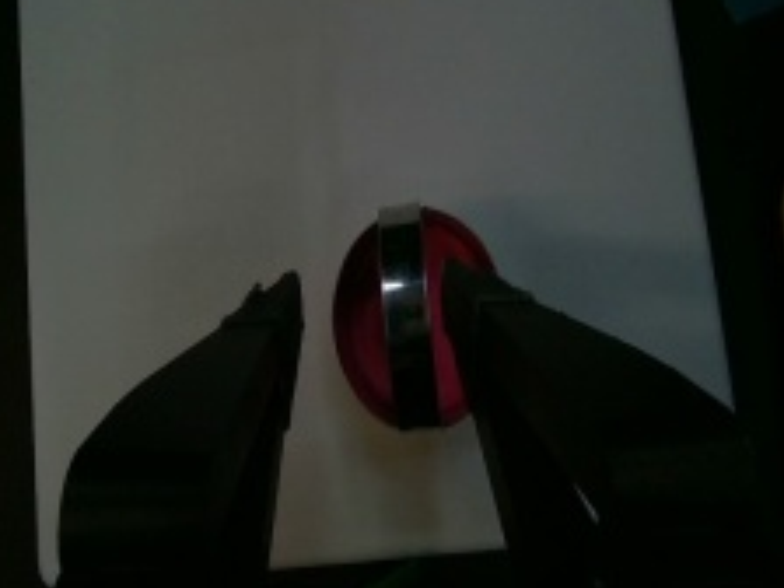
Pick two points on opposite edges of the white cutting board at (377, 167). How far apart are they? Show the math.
True span ≈ 27.1 cm
Edge pixels: (28, 182), (689, 155)
Span in the image = √((689 - 28)² + (182 - 155)²) = 662 px
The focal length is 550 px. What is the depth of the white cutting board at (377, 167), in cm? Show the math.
Distance = focal length × true span / span in the image = 550 × 27.1 / 662 = 22.5 cm
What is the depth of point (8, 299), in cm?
24.0
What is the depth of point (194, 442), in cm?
7.6
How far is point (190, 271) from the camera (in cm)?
22.7
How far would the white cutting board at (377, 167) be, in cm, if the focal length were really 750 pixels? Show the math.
Distance = focal length × true span / span in the image = 750 × 27.1 / 662 = 30.7 cm
